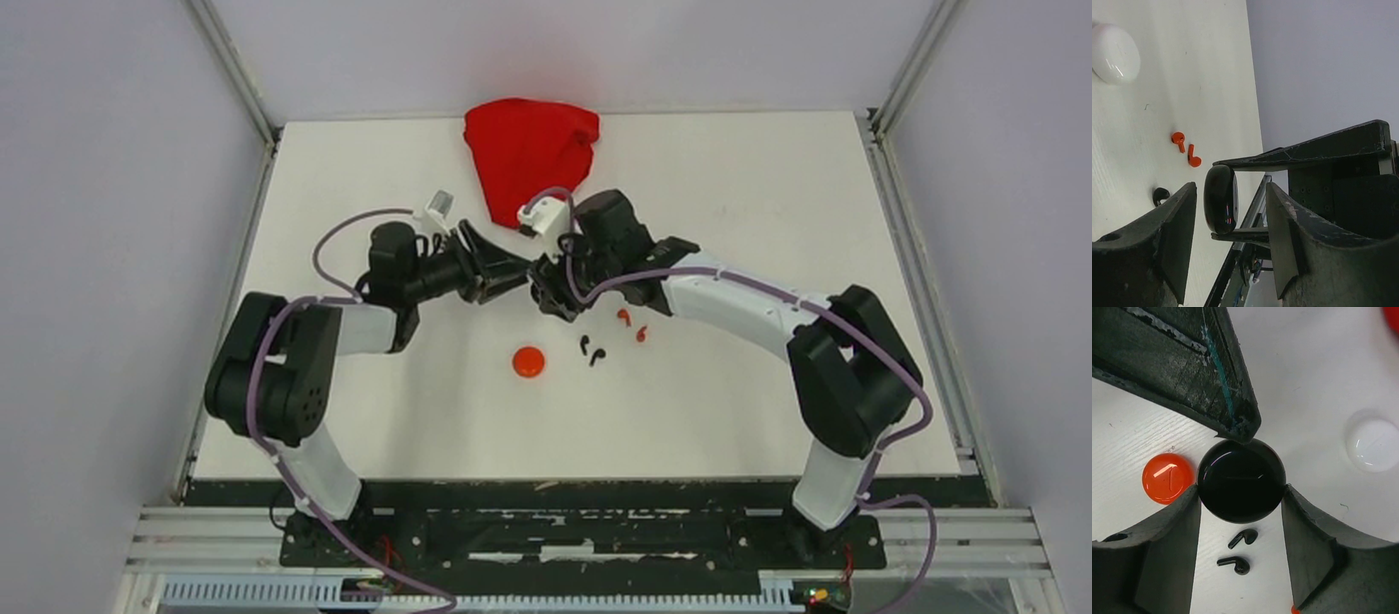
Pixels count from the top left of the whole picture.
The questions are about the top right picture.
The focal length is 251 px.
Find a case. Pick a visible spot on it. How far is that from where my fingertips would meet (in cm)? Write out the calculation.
Where the fingertips would meet: at (1230, 185), depth ~ 14.9 cm
Case: at (1220, 198), depth ~ 15.9 cm
Ahead = object depth - fingertip depth = 15.9 - 14.9 = 1.0 cm
Right of the fingertips ~ -0.6 cm
Down from the fingertips ~ 1.0 cm
Total distance = sqrt(ahead**2 + right**2 + down**2) = sqrt(1.0**2 + (-0.6)**2 + 1.0**2) = 1.5 cm
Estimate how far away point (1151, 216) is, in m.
0.093
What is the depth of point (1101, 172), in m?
0.208
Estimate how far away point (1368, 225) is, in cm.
16.5
